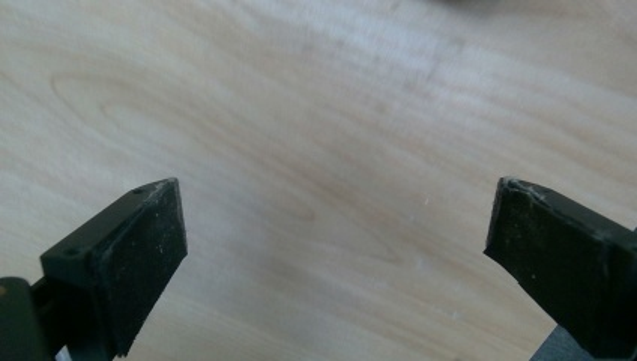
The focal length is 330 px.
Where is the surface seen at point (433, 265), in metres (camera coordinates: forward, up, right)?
(0.163, -0.043, 0.058)

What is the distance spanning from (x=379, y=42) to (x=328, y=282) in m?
0.114

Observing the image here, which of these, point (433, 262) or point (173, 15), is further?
point (433, 262)

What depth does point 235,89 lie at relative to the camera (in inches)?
5.50

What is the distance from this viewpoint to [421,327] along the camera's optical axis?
171mm

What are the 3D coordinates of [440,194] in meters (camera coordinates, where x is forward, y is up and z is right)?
(0.154, -0.007, 0.058)

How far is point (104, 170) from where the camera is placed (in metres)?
0.146

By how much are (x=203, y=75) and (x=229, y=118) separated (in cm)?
2.0

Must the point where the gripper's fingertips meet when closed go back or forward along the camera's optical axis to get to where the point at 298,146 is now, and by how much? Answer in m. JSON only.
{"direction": "forward", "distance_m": 0.034}

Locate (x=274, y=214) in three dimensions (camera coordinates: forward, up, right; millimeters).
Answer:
(154, -16, -21)

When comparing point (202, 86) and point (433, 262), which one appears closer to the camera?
point (202, 86)

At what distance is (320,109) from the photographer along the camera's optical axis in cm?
14.3

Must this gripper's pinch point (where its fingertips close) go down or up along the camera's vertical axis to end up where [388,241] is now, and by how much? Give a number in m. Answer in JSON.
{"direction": "down", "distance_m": 0.023}

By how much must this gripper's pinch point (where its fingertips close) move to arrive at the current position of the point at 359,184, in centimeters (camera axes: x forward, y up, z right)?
(3.9, 0.5, 1.1)

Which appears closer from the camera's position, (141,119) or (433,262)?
(141,119)

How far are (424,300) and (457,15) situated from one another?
13.4 centimetres

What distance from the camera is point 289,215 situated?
154 millimetres

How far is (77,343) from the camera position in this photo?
61 mm

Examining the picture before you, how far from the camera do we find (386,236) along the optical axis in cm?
15.8

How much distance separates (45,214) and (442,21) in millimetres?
197

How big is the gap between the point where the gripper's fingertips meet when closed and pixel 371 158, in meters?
0.043

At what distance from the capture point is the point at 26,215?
5.90 inches

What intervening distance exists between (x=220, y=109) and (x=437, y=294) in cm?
13.9

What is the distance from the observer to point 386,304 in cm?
16.7

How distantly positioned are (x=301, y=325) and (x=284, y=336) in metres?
0.011
